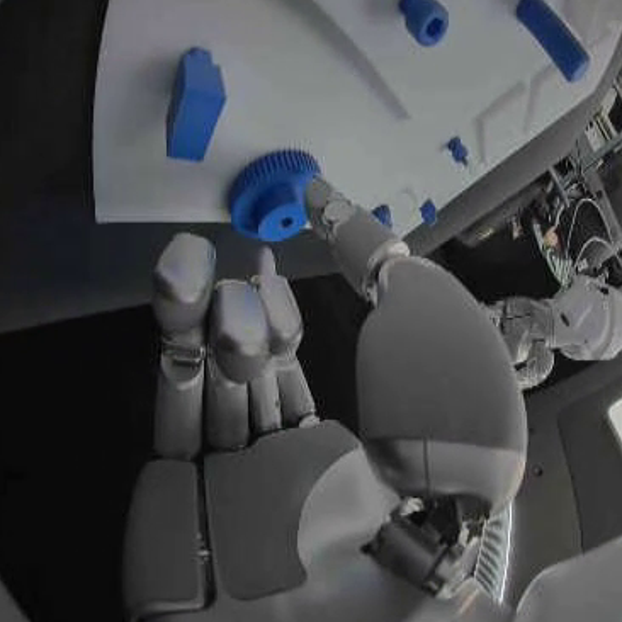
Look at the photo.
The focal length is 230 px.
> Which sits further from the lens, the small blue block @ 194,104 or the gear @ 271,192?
gear
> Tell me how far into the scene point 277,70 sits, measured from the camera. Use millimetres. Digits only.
70
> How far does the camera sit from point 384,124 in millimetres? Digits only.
119
